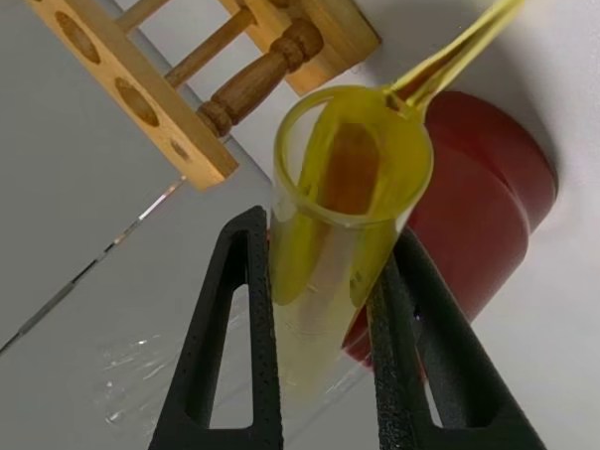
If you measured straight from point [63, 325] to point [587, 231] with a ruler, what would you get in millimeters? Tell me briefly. Just about 316 millimetres.
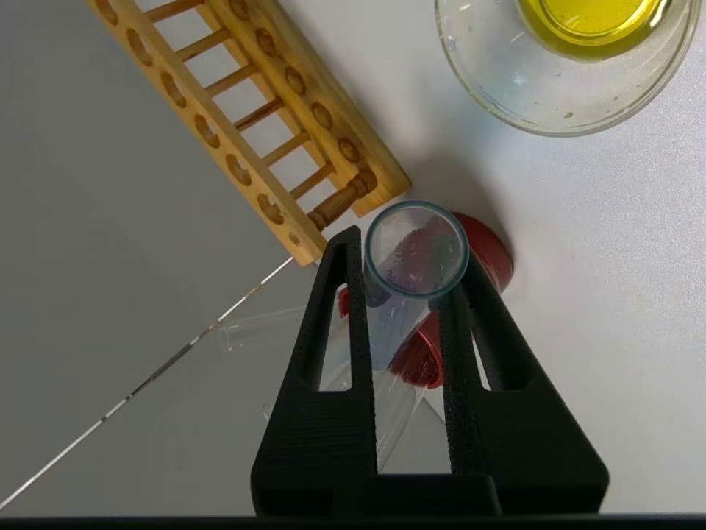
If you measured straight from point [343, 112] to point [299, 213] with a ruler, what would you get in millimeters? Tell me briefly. Just about 76 millimetres.
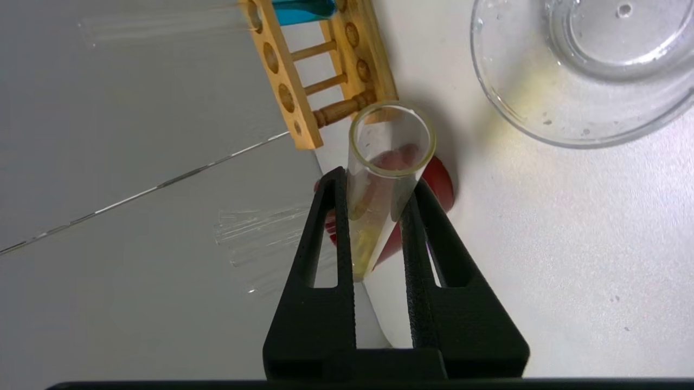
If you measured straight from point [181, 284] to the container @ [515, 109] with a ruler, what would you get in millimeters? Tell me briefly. Just about 422 millimetres.
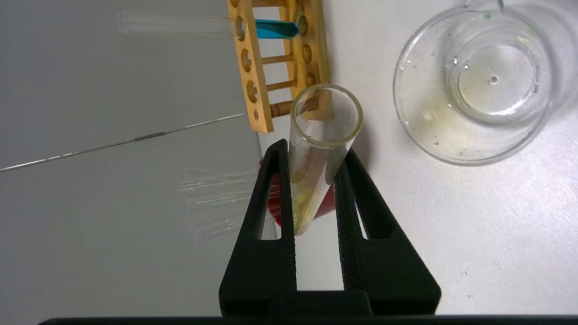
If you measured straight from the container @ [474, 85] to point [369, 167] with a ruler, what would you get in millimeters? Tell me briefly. Just about 130 millimetres.
